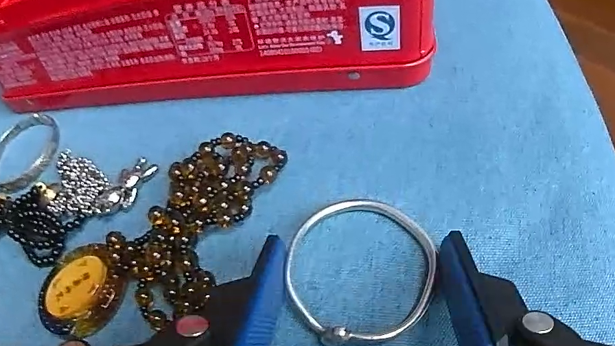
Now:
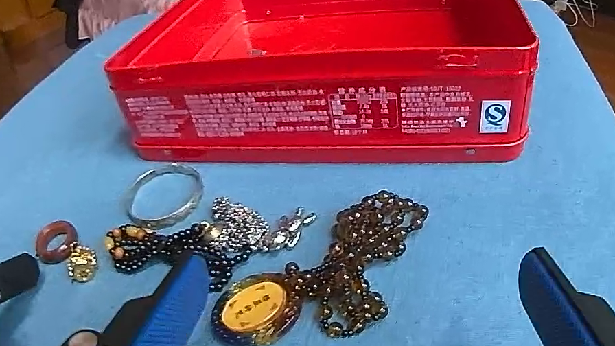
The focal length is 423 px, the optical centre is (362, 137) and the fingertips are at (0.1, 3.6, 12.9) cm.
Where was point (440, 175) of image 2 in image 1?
[315, 107]
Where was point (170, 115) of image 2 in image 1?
[22, 61]
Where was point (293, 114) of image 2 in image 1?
[133, 44]
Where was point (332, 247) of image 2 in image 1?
[153, 212]
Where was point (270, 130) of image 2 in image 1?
[116, 66]
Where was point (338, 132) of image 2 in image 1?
[187, 60]
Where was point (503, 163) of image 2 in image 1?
[402, 89]
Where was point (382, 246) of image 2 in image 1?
[221, 207]
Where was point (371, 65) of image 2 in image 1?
out of view
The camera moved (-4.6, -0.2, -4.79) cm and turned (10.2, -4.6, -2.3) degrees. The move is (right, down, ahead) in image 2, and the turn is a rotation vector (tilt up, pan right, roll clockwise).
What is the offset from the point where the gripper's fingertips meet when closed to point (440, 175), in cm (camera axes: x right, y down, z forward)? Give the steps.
Match in image 1: (315, 107)
Lens distortion: small
With the camera's turn undone = (315, 107) rotated by (-10.2, 4.6, 2.3) degrees = (349, 181)
Disparity in x = 349 − 440 = -91 px
Pixels from centre = 349 − 362 = -13 px
Depth = (focal length × move right − pixels from centre × move ahead) / disparity = (423 × (-4.6) − (-13) × (-4.79)) / (-91) = (-1945.8 − 62.27) / (-91) = -2008.07 / (-91) = 22.1 cm
Right of the camera = (x − centre x) × depth / focal length = (440 − 362) × 22.1 / 423 = 4.1 cm
Down from the camera = (y − centre y) × depth / focal length = (175 − 137) × 22.1 / 423 = 2.0 cm
From the fingertips = (right, down, depth) − fingertips = (4.1, 2.0, 22.1) − (0.1, 3.6, 12.9) = (4.0, -1.6, 9.2) cm
Between the fingers? no
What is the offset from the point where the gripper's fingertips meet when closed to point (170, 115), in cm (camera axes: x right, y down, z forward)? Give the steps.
Match in image 1: (22, 61)
Lens distortion: too large to triangulate
Depth ≈ 22.5 cm
Right of the camera ≈ -11.1 cm
Down from the camera ≈ -1.2 cm
From the fingertips = (right, down, depth) − fingertips = (-11.1, -1.2, 22.5) − (0.1, 3.6, 12.9) = (-11.2, -4.8, 9.6) cm
Between the fingers? no
